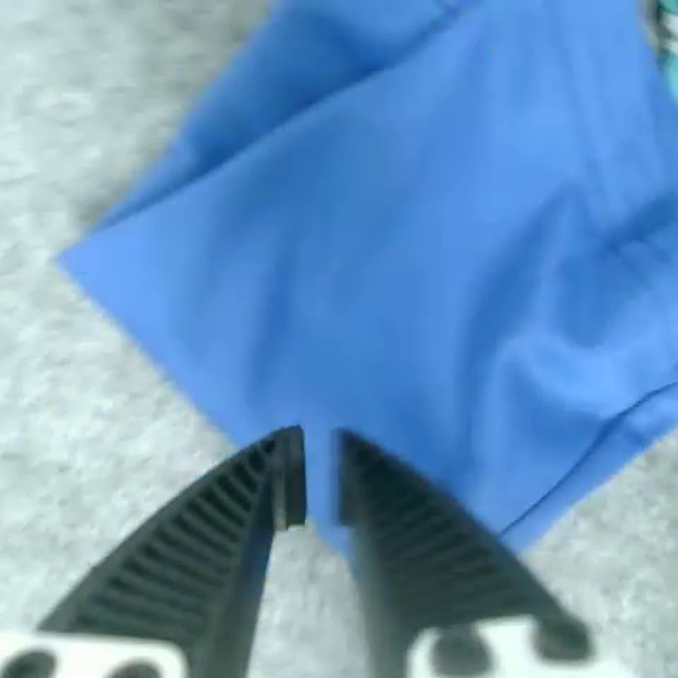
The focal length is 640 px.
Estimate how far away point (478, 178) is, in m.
0.19
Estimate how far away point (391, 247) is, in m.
0.20
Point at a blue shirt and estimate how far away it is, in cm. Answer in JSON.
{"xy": [452, 254], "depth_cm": 19.7}
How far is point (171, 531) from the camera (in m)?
0.10
